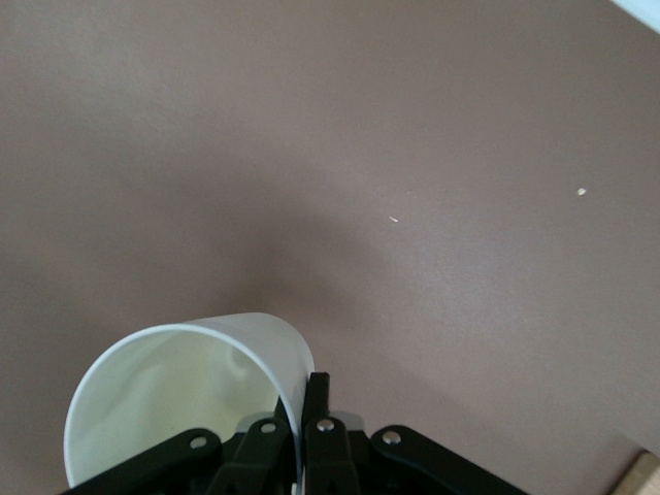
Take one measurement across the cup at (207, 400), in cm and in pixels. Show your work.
Physical size ≈ 7.0 cm
Edge pixels: (72, 400), (303, 400)
Apparent size = 303 − 72 = 231 px
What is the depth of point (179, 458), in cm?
10.1
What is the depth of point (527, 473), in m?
0.27
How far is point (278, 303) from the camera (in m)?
0.28
